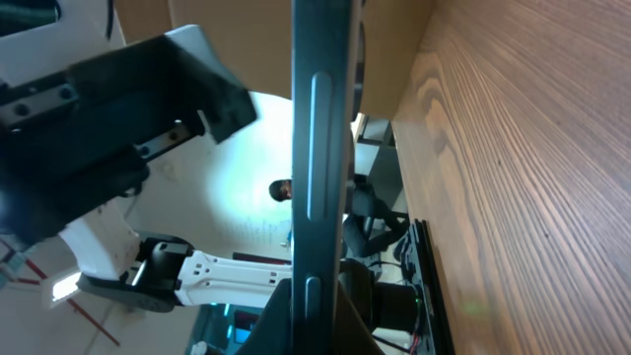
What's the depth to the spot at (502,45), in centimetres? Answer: Maybe 38.9 centimetres.
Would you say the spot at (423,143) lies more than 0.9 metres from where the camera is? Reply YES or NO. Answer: NO
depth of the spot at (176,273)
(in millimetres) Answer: About 421 millimetres from the camera.
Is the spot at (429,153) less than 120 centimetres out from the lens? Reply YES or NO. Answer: YES
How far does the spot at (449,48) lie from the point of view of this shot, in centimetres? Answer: The spot at (449,48) sits about 55.2 centimetres away.
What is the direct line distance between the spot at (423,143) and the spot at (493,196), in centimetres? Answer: It comes to 26.1 centimetres.
